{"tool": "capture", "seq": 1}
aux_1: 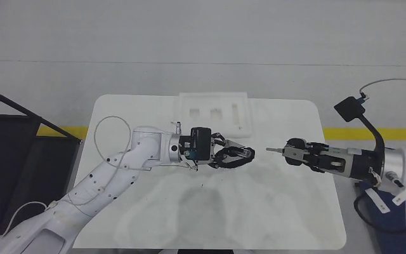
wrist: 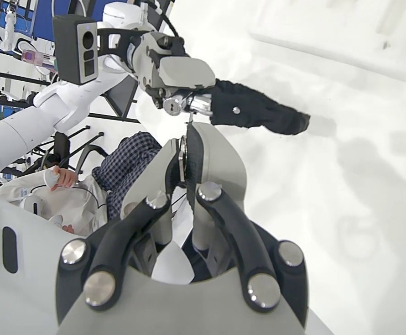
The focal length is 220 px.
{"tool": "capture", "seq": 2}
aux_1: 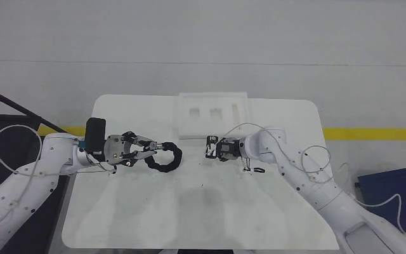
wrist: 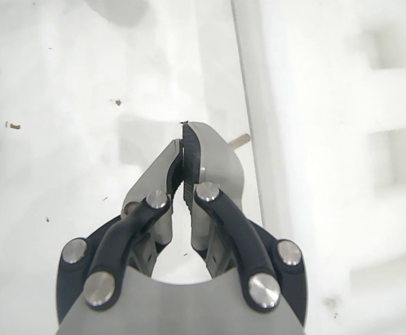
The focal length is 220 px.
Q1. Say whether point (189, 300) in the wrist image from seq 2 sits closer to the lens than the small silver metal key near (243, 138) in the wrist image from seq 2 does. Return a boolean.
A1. true

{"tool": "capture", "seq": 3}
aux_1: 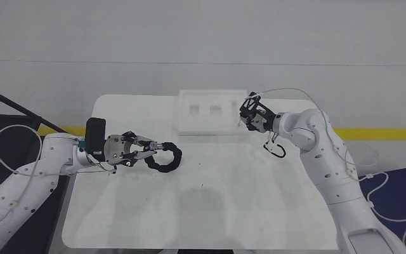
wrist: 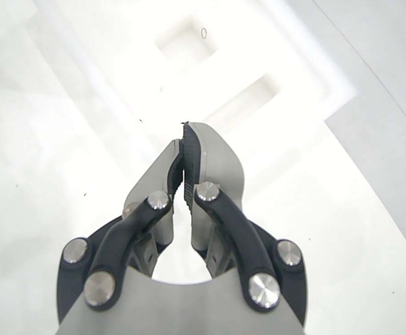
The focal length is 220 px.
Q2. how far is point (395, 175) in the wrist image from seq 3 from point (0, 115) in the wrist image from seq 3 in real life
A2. The straight-line distance between point (0, 115) in the wrist image from seq 3 and point (395, 175) in the wrist image from seq 3 is 18.7 in.

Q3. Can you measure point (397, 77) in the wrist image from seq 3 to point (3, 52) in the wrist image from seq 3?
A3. The distance from point (397, 77) in the wrist image from seq 3 to point (3, 52) in the wrist image from seq 3 is 19.7 in.

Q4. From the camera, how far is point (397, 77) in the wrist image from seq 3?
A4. The z-distance from the camera to point (397, 77) in the wrist image from seq 3 is 10.8 in.

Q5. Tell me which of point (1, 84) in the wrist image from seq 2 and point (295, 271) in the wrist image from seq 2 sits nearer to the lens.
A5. Point (1, 84) in the wrist image from seq 2 and point (295, 271) in the wrist image from seq 2 differ in depth, and the closer of them is point (295, 271) in the wrist image from seq 2.

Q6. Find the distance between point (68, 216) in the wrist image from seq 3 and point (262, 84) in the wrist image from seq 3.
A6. Point (262, 84) in the wrist image from seq 3 lies at a distance from point (68, 216) in the wrist image from seq 3 of about 9.7 in.

